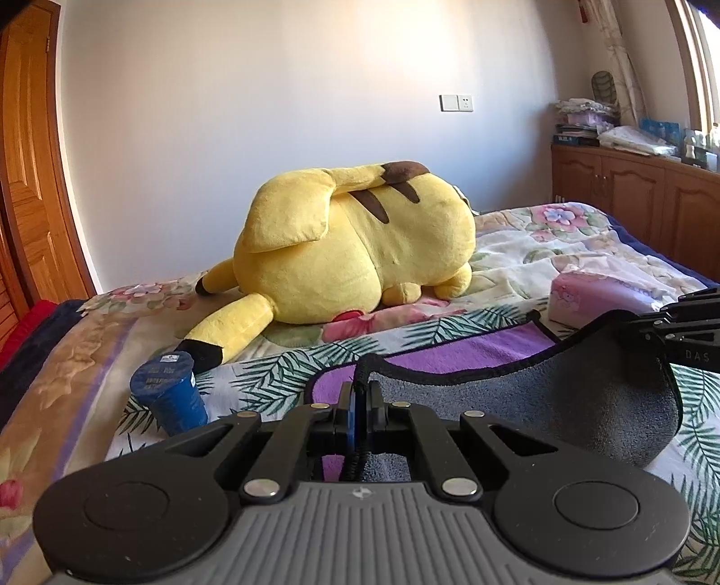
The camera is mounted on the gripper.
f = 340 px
* **dist the blue cup at (x=169, y=392) to the big yellow plush at (x=356, y=248):** 31.1 centimetres.
* **depth reading for the blue cup at (x=169, y=392):** 24.9 centimetres.
* **the towel at (x=468, y=356) camera depth:** 34.1 centimetres.
* **the point at (x=509, y=157) depth estimate:** 147.6 centimetres.
* **distance from camera to the point at (x=349, y=143):** 133.4 centimetres.
